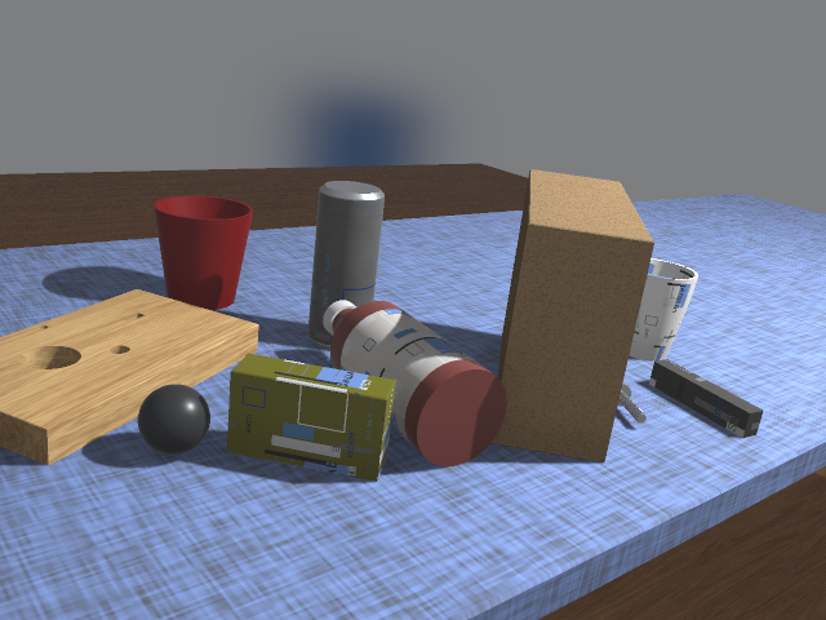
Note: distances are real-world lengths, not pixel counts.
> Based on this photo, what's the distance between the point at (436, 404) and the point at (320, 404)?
About 7.1 cm
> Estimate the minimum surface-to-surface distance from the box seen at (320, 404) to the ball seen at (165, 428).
About 1.1 cm
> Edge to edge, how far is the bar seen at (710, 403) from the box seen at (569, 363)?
About 5.0 cm
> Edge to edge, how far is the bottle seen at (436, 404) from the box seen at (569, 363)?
About 0.5 cm
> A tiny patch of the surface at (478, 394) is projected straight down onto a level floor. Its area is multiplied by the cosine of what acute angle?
About 90°
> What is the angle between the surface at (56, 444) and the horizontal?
About 90°
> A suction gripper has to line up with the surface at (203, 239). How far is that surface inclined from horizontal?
About 81°
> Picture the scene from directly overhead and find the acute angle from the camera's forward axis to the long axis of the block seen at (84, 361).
About 21°
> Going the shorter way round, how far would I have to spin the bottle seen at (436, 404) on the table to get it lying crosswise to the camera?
About 59°
